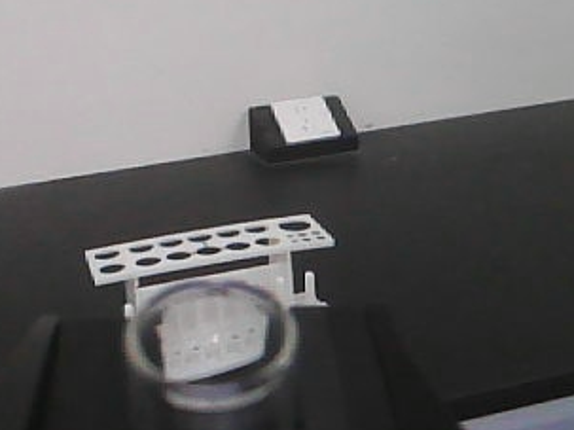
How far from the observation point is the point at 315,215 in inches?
46.19

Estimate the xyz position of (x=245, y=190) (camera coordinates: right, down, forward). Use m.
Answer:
(-0.056, -0.034, 1.269)

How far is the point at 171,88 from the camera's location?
54.00 inches

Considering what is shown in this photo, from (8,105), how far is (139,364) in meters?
1.271

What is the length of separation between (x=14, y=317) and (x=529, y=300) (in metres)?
0.508

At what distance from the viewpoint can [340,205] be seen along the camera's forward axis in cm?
119.8

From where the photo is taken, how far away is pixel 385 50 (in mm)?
1473

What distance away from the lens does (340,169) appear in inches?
52.34

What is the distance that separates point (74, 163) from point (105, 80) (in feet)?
0.432

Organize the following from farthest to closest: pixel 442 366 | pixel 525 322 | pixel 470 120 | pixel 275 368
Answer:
pixel 470 120 > pixel 525 322 > pixel 442 366 > pixel 275 368

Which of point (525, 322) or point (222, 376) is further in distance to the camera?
point (525, 322)

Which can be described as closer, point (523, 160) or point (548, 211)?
point (548, 211)

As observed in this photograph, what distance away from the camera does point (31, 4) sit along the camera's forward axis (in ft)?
4.137

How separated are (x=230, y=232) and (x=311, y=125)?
543 mm

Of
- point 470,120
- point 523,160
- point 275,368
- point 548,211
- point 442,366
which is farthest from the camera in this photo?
point 470,120

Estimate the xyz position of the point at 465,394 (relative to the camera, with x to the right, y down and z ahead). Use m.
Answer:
(0.143, 0.145, 0.792)

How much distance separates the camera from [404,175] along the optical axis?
51.10 inches

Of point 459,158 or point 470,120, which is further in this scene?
point 470,120

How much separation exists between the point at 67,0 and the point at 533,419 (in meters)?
0.828

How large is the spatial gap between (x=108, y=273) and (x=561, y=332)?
408mm

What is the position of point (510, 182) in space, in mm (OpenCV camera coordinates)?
(287, -43, 1245)

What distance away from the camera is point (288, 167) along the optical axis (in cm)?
134.9

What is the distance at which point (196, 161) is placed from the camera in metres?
1.400
